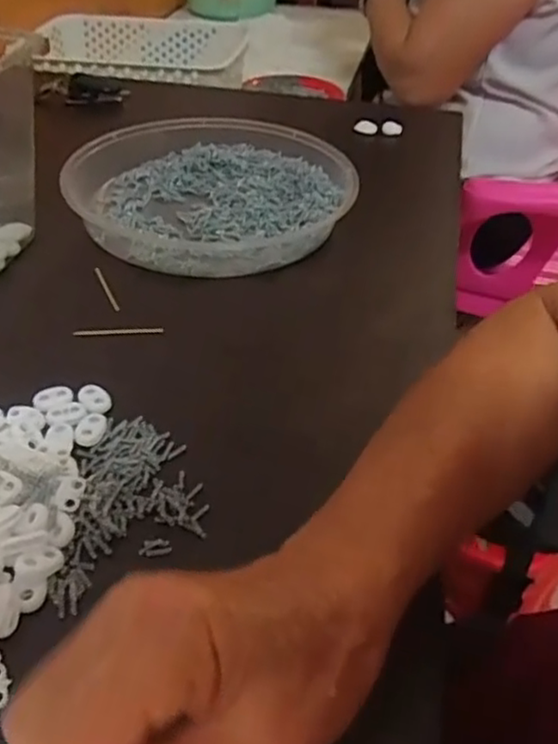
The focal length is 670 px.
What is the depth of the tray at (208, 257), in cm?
57.4
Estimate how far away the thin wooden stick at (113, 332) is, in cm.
44.3
